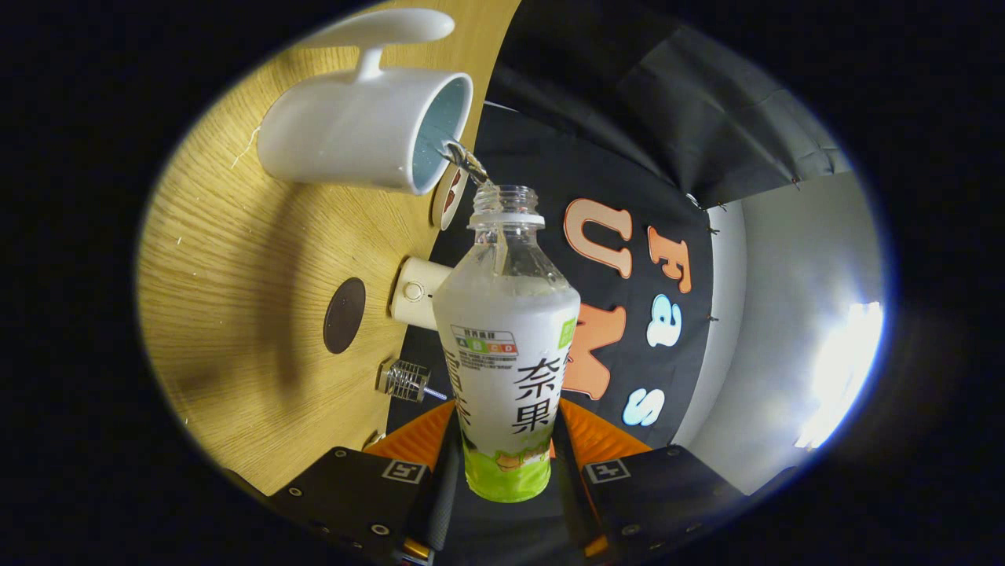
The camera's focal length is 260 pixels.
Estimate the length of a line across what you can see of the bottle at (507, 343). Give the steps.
Physical size ≈ 4.8 cm
Endpoints: (438, 331), (567, 354)
Apparent size = √((567 − 438)² + (354 − 331)²) = 131 px
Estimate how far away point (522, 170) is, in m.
0.810
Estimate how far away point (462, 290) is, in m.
0.083
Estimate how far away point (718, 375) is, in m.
1.435
